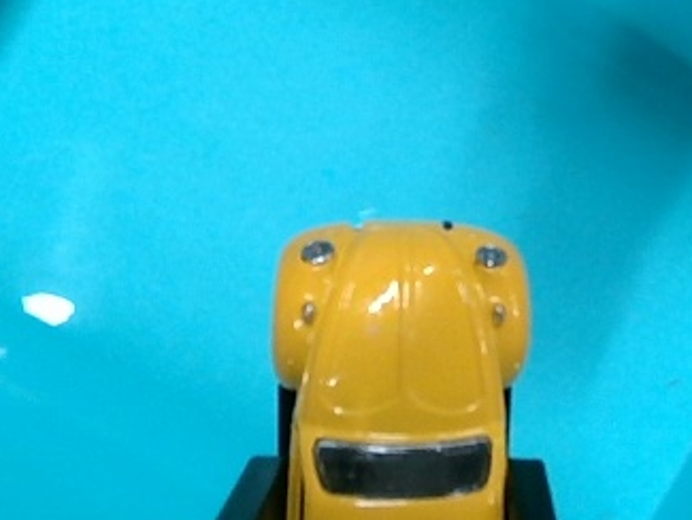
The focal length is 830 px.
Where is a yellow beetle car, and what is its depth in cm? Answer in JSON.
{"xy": [399, 318], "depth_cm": 14.2}
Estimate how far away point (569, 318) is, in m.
0.304
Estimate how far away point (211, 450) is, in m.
0.289
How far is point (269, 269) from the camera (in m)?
0.288
